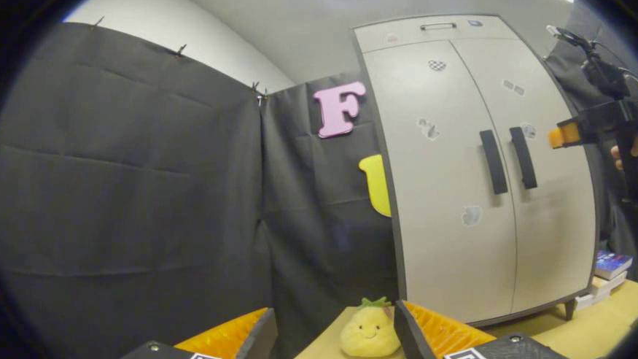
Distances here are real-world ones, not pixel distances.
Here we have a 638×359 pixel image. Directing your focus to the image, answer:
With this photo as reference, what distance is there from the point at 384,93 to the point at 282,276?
3.515ft

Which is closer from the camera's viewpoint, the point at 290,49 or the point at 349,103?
the point at 349,103

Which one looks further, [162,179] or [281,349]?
[281,349]

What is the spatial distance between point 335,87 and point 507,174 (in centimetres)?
105.9

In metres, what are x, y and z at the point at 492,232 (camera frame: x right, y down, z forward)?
(0.364, 0.120, 0.380)

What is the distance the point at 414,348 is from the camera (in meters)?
0.080

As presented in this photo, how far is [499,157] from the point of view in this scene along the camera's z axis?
36.9cm

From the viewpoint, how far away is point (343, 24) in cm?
181.5

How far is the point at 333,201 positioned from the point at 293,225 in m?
0.249

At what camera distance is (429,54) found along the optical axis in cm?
49.6

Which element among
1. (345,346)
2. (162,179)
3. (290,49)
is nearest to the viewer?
(345,346)

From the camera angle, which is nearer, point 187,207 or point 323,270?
point 187,207

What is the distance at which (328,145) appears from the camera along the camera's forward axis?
3.798 feet

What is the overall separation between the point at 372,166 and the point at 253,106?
80.9 centimetres

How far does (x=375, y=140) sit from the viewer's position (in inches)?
42.64

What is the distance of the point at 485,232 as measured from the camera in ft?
1.270

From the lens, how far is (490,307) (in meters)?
0.352

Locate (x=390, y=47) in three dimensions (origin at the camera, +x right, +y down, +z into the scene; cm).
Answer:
(19.6, -43.1, 54.8)

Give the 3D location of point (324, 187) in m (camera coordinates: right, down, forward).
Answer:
(0.025, 0.042, 1.128)

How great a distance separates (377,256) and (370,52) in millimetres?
939

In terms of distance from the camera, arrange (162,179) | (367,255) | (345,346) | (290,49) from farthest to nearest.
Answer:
(290,49)
(367,255)
(162,179)
(345,346)

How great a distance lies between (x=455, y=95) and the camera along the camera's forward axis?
1.486 feet
